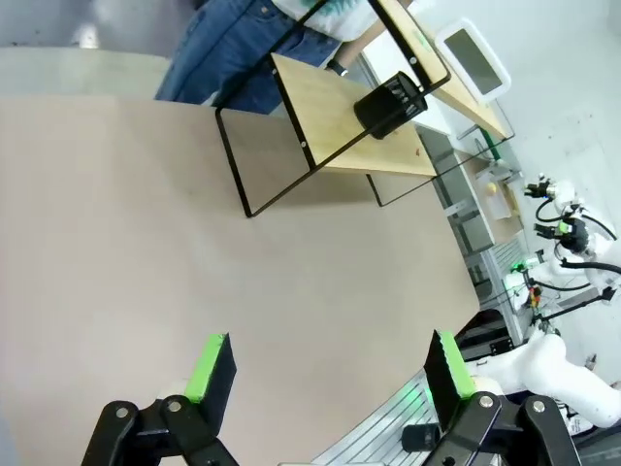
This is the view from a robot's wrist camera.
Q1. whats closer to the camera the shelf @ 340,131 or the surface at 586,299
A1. the shelf @ 340,131

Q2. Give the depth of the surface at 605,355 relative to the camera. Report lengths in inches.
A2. around 103.6 inches

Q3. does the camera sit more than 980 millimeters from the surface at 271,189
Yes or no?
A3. no

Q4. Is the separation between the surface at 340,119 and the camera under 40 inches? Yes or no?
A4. yes

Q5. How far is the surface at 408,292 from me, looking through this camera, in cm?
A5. around 78.4 centimeters

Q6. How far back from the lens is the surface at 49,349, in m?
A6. around 0.289 meters

